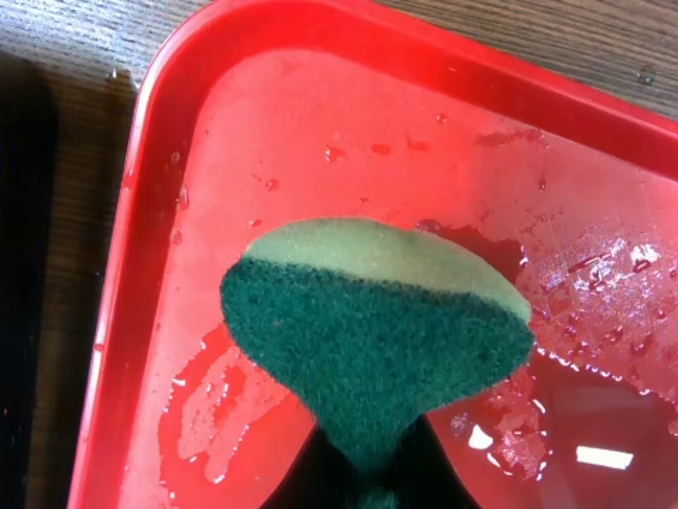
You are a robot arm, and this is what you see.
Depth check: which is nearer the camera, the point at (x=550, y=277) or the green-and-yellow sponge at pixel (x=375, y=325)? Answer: The green-and-yellow sponge at pixel (x=375, y=325), by the look of it.
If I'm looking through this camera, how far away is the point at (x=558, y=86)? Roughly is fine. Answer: It's about 140 mm away.
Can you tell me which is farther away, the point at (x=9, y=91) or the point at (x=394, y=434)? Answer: I think the point at (x=9, y=91).
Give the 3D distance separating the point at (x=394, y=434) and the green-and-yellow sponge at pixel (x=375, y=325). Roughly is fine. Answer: The distance is about 19 mm.
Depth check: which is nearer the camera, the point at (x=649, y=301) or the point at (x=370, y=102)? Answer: It's the point at (x=370, y=102).
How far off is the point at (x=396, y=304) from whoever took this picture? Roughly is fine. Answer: Roughly 74 mm from the viewpoint.
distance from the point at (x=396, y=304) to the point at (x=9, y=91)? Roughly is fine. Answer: About 114 mm apart.
